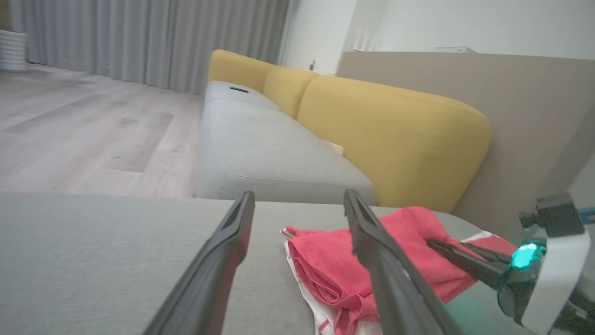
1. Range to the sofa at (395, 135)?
32 inches
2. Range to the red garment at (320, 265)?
9 inches
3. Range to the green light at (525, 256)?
9 inches
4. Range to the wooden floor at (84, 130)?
51 inches
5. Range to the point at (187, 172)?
47 inches
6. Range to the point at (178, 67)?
122 inches
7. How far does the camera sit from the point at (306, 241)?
10 inches
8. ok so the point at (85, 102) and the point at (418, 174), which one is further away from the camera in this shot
the point at (85, 102)
